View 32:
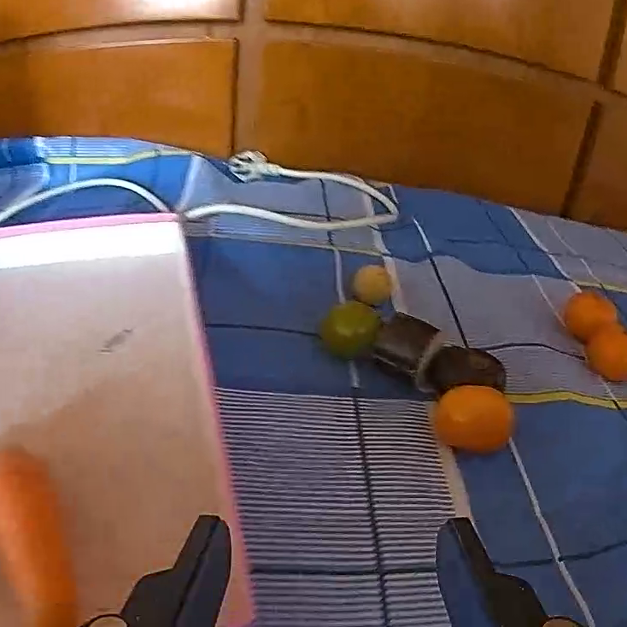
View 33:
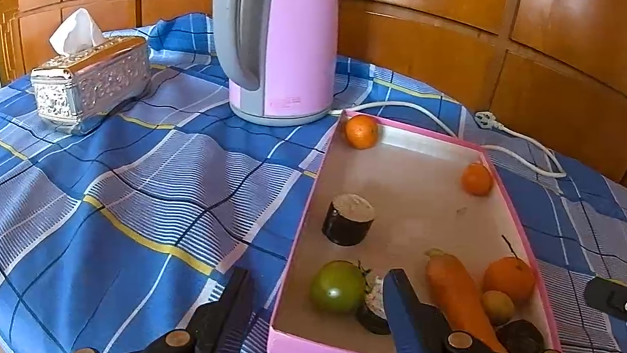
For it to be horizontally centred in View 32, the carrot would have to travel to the right.
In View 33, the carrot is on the right.
